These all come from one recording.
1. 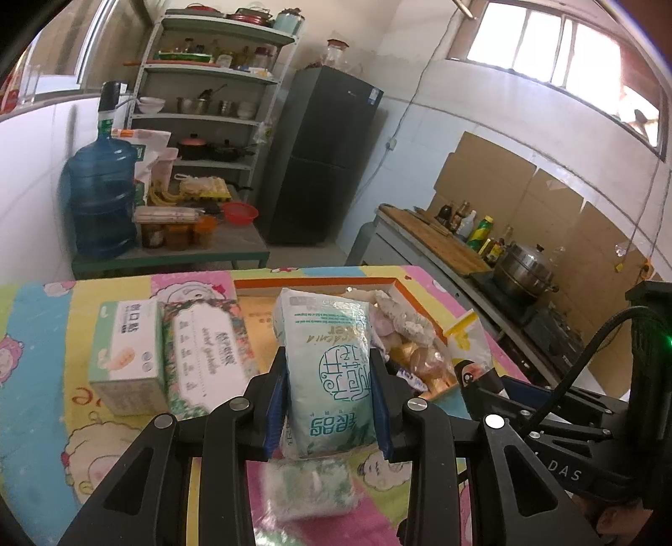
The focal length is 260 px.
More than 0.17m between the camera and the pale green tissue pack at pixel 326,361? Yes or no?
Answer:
no
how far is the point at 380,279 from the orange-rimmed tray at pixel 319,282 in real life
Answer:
0.125m
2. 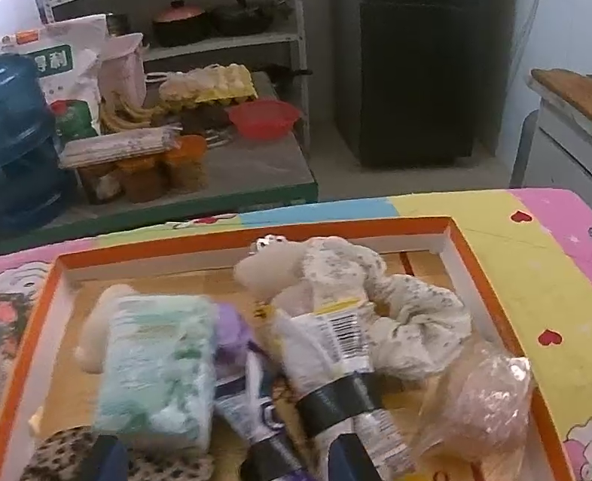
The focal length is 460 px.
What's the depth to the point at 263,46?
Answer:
1.962m
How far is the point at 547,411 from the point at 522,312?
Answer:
0.109m
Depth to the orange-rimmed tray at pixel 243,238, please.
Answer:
0.329m
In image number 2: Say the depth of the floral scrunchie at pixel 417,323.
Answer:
0.242m
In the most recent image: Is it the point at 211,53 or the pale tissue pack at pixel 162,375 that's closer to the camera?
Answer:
the pale tissue pack at pixel 162,375
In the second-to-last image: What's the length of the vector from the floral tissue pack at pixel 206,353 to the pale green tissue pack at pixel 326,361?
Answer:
0.142m
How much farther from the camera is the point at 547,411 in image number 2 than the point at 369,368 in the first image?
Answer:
0.099m
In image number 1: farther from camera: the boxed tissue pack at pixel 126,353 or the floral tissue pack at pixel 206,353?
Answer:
the floral tissue pack
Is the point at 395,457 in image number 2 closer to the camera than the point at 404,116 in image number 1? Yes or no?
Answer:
yes
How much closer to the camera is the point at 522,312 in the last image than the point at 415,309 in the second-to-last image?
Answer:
0.133m
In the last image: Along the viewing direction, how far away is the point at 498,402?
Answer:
0.196m
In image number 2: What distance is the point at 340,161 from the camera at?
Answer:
2.119m
